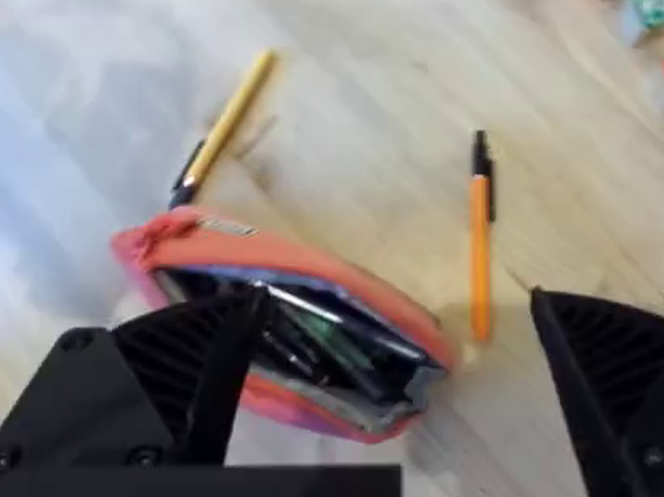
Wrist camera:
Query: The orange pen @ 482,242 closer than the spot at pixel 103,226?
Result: Yes.
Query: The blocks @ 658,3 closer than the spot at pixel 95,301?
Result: Yes.
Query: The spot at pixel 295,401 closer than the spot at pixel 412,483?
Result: Yes.
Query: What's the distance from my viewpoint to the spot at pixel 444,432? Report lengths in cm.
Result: Approx. 39 centimeters.
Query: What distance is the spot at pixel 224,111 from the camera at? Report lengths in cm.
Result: Approx. 44 centimeters.
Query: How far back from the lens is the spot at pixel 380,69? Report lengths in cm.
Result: Approx. 43 centimeters.
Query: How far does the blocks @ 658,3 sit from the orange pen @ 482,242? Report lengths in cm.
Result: Approx. 19 centimeters.
